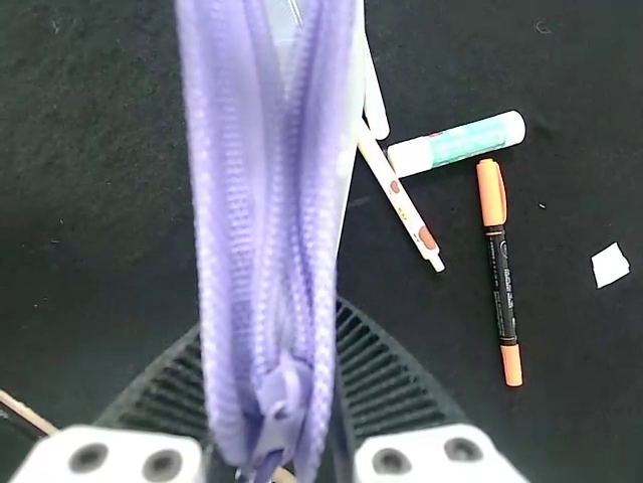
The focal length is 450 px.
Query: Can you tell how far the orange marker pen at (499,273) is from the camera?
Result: 27.8 centimetres
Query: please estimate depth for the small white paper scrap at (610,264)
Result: 28.9 centimetres
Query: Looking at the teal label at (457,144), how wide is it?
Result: 1.8 centimetres
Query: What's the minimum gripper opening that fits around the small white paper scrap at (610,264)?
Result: 2.2 centimetres
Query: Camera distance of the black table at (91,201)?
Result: 25.9 centimetres
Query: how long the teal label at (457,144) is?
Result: 4.6 centimetres
